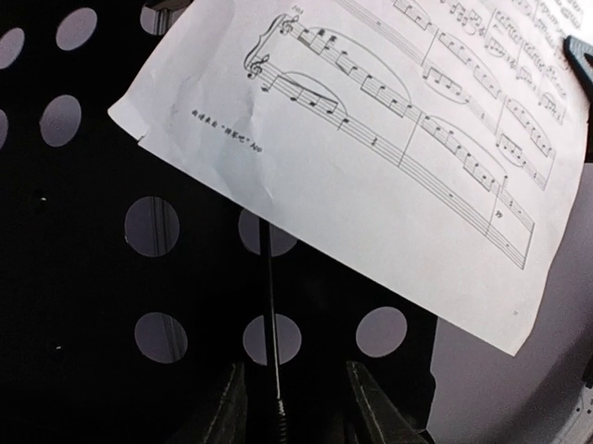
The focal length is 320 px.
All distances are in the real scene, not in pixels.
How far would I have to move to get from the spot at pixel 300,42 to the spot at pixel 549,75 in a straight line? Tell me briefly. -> The distance is about 16.1 centimetres.
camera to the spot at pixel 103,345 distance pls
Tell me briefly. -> 11.1 centimetres or so.
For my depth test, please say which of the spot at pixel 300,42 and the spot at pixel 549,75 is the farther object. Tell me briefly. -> The spot at pixel 549,75.
